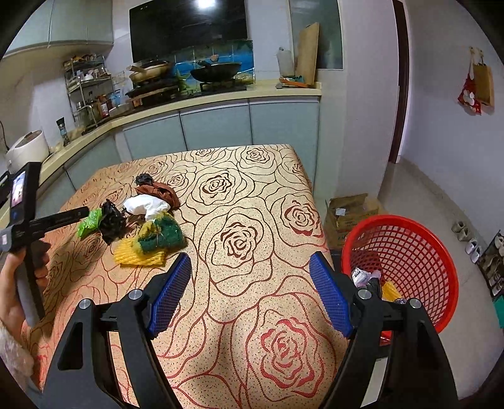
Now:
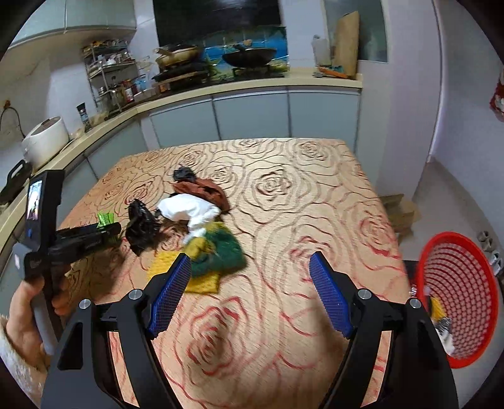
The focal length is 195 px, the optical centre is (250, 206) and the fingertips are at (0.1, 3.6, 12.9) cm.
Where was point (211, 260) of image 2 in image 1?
[158, 238]
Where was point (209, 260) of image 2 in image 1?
[156, 239]
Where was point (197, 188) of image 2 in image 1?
[153, 189]
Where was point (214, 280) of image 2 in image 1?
[161, 255]
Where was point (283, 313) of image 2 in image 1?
[210, 279]
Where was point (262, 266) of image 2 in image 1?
[198, 245]
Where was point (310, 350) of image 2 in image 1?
[231, 308]
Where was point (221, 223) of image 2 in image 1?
[168, 213]
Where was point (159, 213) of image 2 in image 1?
[125, 210]
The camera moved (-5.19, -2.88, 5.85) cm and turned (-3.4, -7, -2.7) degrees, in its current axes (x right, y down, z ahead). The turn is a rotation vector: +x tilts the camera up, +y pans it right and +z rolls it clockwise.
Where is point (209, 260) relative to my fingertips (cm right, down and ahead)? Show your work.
Match in image 1: (156, 239)
Lens distortion: small
With the camera's turn undone = (156, 239) rotated by (3.4, 7, 2.7) degrees = (183, 222)
Shift in y = 222 - 260 = -38 px
Pixels from centre = 222 - 206 = 16 px
Depth = (focal length * move down - pixels from centre * move ahead) / shift = (195 * (-2.88) - 16 * 5.85) / (-38) = (-561.6 - 93.6) / (-38) = -655.2 / (-38) = 17.2 cm
Right of the camera ≈ -3.8 cm
Down from the camera ≈ 5.0 cm
Offset = (right, down, depth) - fingertips = (-3.8, 5.0, 17.2) - (0.1, 3.6, 12.9) = (-3.9, 1.4, 4.3) cm
Between the fingers? no
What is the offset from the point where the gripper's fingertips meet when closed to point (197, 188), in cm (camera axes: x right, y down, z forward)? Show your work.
Match in image 1: (153, 189)
Lens distortion: too large to triangulate
Depth ≈ 24.2 cm
Right of the camera ≈ -6.8 cm
Down from the camera ≈ -2.4 cm
Offset = (right, down, depth) - fingertips = (-6.8, -2.4, 24.2) - (0.1, 3.6, 12.9) = (-6.9, -6.0, 11.3) cm
Between the fingers? no
